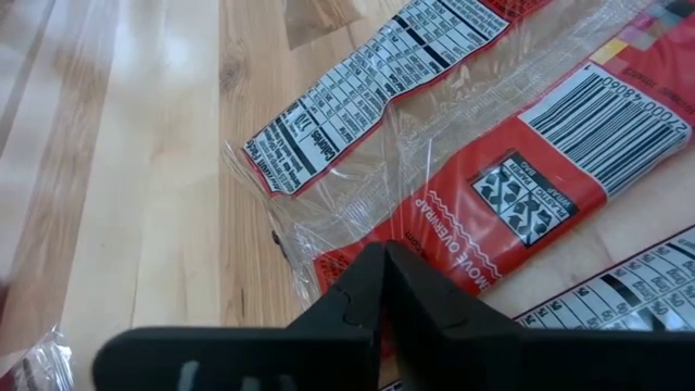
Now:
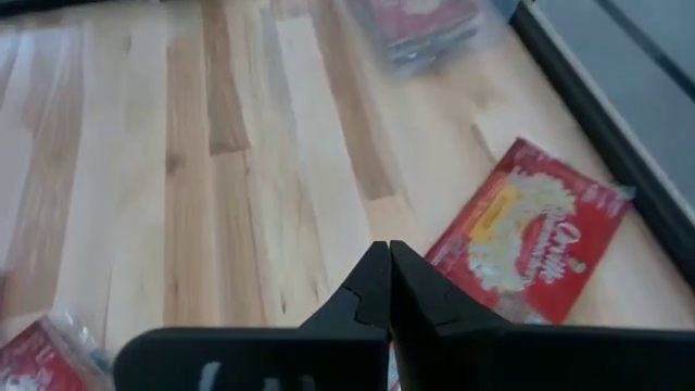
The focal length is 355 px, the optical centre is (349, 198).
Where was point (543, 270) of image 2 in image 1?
out of view
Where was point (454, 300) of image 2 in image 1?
on the gripper
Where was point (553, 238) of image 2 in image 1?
out of view
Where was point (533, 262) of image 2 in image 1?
out of view
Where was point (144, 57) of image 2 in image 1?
out of view
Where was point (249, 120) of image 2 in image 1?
out of view
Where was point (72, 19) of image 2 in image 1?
out of view
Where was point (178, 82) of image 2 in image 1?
out of view
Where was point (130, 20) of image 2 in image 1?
out of view
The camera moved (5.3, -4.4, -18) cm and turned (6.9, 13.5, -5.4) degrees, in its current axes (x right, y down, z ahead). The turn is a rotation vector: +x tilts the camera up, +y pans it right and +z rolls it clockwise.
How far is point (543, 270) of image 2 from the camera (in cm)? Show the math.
In image 1: out of view, so can't triangulate
Estimated depth ≈ 27.2 cm
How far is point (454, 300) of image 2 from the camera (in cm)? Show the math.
In image 1: it moves with the camera, so can't triangulate
Estimated depth ≈ 6.8 cm
